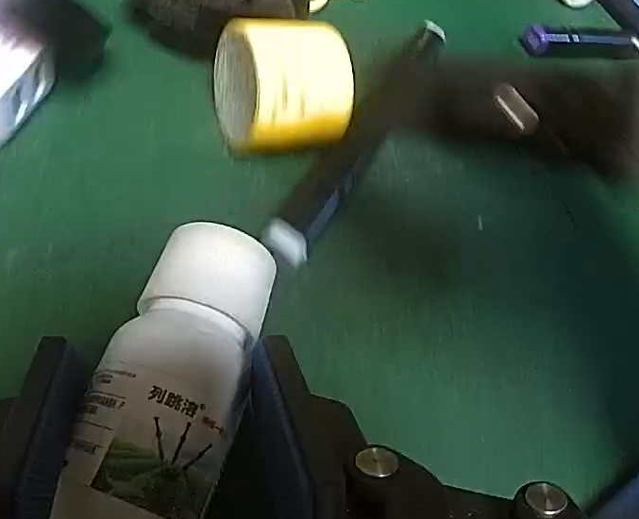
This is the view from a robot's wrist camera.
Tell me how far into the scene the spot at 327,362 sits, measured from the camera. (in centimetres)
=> Depth: 16.2 cm.
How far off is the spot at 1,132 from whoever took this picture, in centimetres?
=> Around 15.2 cm.
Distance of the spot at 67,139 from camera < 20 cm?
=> yes
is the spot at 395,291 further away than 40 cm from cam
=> no
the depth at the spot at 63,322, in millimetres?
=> The depth is 140 mm.
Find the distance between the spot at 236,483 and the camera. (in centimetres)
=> The depth is 13.7 cm.
